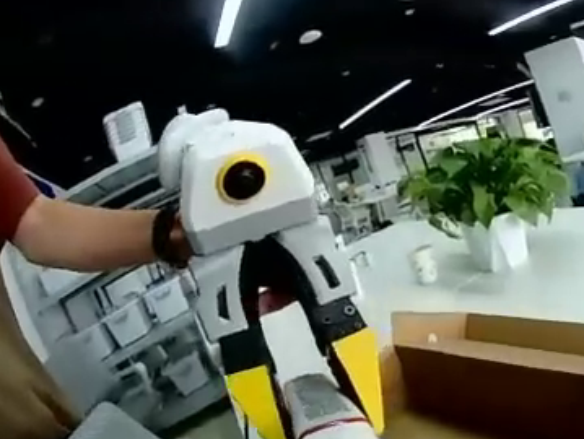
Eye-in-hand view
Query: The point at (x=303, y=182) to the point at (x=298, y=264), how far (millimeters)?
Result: 45 millimeters
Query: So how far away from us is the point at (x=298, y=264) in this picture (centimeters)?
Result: 19.0 centimeters
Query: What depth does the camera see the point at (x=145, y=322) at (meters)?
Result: 2.108 meters
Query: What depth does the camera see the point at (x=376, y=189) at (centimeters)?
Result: 579.1 centimeters
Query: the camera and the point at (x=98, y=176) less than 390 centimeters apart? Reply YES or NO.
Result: YES
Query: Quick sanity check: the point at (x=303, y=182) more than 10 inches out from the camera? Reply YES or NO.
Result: NO
